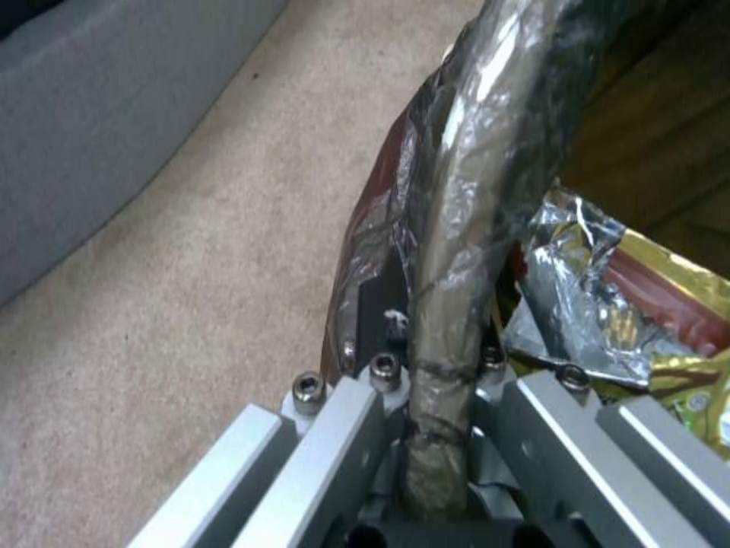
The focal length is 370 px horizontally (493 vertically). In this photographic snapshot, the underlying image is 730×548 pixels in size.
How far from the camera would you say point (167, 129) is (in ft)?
1.651

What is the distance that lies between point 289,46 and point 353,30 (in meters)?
0.130

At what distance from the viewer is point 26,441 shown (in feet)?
1.116

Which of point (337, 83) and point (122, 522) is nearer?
point (122, 522)

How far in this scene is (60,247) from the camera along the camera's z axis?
1.392 feet

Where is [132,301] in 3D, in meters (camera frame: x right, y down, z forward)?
(-0.263, 0.022, 0.413)

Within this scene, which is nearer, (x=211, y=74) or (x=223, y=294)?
(x=223, y=294)

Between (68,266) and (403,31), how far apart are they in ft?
2.036

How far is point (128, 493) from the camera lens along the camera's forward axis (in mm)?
321

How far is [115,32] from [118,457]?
0.339 meters

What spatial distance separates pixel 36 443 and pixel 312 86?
0.504 metres

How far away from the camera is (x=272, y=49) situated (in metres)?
0.670

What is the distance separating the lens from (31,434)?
0.343 meters

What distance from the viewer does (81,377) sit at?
370 millimetres

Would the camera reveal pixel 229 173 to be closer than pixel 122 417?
No

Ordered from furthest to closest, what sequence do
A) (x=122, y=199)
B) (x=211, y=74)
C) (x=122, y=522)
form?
(x=211, y=74), (x=122, y=199), (x=122, y=522)

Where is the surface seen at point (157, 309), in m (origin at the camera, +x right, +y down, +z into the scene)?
(-0.233, 0.028, 0.409)

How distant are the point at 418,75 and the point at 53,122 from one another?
515 millimetres

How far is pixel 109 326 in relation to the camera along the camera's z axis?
39.8 cm

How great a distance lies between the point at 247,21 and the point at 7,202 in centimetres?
40.5

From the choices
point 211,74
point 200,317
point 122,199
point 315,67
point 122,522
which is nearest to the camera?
point 122,522

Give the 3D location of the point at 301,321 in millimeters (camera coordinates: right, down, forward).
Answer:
(-69, 38, 405)

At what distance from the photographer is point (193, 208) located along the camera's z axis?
0.481 m
